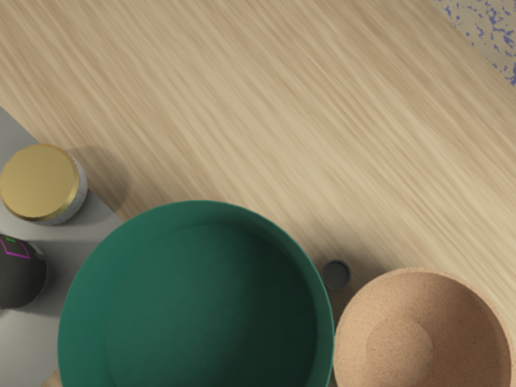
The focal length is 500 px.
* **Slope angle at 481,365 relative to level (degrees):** 66°
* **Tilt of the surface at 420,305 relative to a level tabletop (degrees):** 49°
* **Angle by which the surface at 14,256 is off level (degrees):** 90°
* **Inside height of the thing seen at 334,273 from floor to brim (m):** 0.01 m
